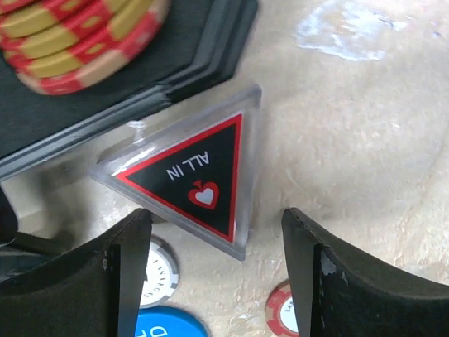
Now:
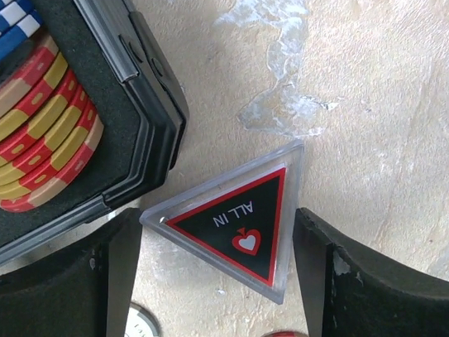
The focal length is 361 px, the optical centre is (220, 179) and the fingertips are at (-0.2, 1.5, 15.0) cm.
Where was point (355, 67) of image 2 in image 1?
out of view
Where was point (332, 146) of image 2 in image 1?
[392, 74]
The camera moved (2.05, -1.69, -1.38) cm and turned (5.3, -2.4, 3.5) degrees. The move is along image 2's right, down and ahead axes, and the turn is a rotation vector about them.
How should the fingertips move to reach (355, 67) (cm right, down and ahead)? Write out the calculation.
In image 1: out of view, so can't triangulate
Estimated depth ≈ 13.4 cm
Right of the camera = (x - centre x) * depth / focal length = (355 - 220) * 13.4 / 361 = 5.0 cm
Down from the camera = (y - centre y) * depth / focal length = (67 - 179) * 13.4 / 361 = -4.2 cm
From the fingertips = (right, down, depth) - fingertips = (5.0, -4.2, 13.4) - (-0.2, 1.5, 15.0) = (5.2, -5.7, -1.6) cm
Would closing now pinch that exact spot? no
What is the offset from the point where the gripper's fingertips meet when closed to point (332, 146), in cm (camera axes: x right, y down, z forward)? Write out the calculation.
In image 1: (392, 74)
Lens distortion: small
Without the rotation = (392, 74) rotated by (-5.3, 2.4, -3.5) degrees = (401, 97)
Parallax in x = 401 - 332 = 69 px
Pixels from centre = 401 - 220 = 181 px
Depth = (focal length * move right - pixels from centre * move ahead) / parallax = (361 * 2.05 - 181 * (-1.38)) / 69 = (740.05 - (-249.78)) / 69 = 989.83 / 69 = 14.3 cm
Right of the camera = (x - centre x) * depth / focal length = (332 - 220) * 14.3 / 361 = 4.4 cm
Down from the camera = (y - centre y) * depth / focal length = (146 - 179) * 14.3 / 361 = -1.3 cm
From the fingertips = (right, down, depth) - fingertips = (4.4, -1.3, 14.3) - (-0.2, 1.5, 15.0) = (4.6, -2.8, -0.7) cm
Would closing now pinch that exact spot? no
